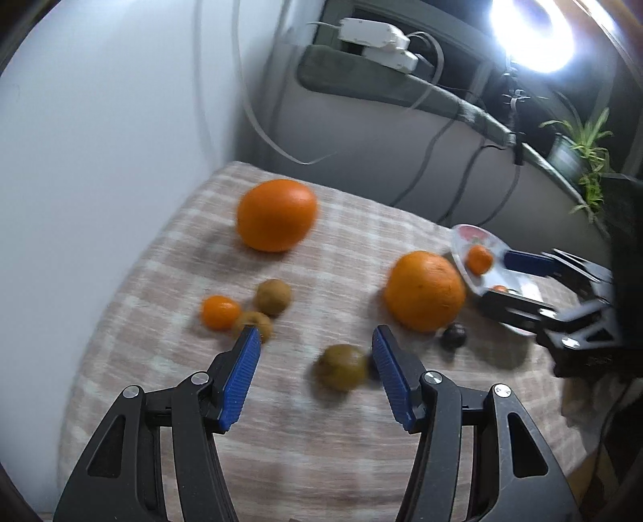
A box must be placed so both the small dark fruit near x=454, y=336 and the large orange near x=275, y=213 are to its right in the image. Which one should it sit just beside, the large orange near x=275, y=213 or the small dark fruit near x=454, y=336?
the large orange
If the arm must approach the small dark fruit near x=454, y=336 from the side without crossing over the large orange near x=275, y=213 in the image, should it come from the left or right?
right
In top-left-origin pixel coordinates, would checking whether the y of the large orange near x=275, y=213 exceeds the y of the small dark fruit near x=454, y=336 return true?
no
